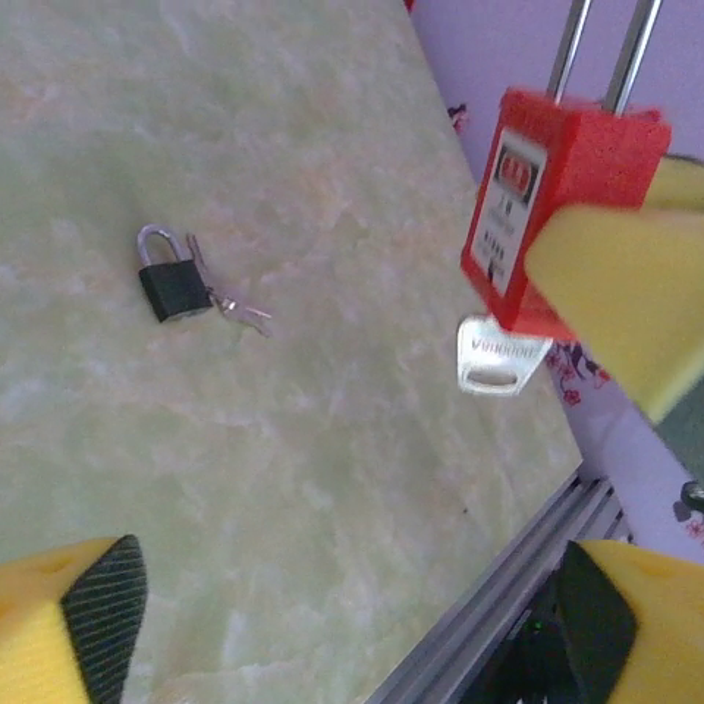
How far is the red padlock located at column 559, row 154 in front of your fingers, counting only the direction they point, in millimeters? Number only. 42
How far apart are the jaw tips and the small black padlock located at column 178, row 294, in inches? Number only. 8.7
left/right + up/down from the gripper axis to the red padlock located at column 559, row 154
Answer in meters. 0.037 to the right, 0.053 up
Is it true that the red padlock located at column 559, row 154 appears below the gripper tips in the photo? no
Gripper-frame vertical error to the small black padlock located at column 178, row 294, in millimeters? 44 down
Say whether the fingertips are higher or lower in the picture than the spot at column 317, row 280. lower
